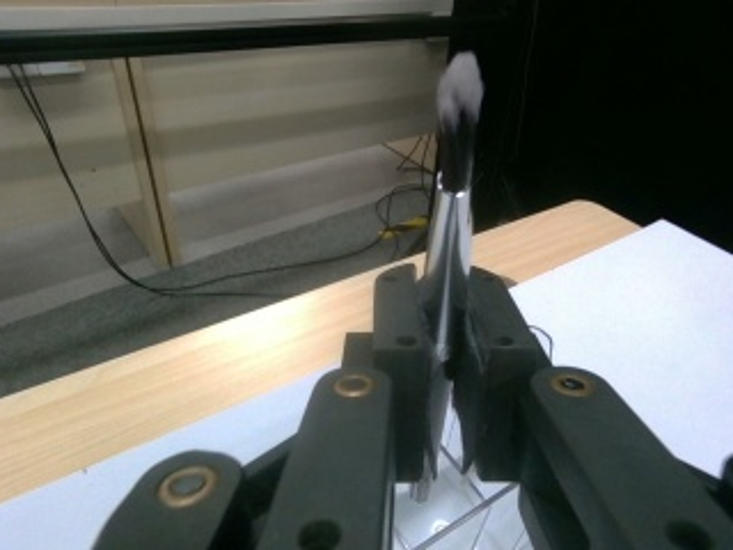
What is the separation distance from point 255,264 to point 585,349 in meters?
1.276

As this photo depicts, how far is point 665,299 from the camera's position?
43.9cm

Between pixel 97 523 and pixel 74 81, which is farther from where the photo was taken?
pixel 74 81

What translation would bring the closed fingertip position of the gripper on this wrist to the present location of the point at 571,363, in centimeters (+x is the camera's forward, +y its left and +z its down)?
(25.5, -14.0, 6.0)

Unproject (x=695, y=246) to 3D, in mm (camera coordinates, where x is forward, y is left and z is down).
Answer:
(517, -355, -31)

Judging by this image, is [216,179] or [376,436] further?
[216,179]

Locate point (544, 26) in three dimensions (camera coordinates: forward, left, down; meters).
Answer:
(1.220, -0.447, -0.624)

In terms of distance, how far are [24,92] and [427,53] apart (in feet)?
3.669

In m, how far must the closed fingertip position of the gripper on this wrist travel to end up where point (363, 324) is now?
0.307

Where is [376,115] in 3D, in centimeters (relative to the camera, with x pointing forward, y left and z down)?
(162.2, -3.6, -52.1)

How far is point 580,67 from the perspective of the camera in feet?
3.802

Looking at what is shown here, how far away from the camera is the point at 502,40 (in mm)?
1209

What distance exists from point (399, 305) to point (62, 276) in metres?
1.591

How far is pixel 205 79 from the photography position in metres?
1.240

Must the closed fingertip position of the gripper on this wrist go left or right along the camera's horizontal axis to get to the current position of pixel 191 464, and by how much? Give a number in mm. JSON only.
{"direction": "left", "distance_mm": 36}

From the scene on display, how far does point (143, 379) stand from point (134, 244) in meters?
1.377

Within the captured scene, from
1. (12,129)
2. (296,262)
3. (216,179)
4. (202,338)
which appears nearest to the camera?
(202,338)

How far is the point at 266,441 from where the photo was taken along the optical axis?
0.300m

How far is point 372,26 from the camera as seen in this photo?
1000 mm

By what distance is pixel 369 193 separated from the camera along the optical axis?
1951 mm

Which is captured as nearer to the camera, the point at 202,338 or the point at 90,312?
the point at 202,338

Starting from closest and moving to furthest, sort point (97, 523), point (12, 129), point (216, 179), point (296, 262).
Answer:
point (97, 523) → point (12, 129) → point (216, 179) → point (296, 262)

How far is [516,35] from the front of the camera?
121.9 cm

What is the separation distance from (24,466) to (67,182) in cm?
103.5

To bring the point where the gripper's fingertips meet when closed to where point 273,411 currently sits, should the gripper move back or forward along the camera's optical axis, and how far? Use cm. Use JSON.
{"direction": "forward", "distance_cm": 20.6}

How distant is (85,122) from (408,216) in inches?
42.43

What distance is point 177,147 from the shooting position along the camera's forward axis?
129.5cm
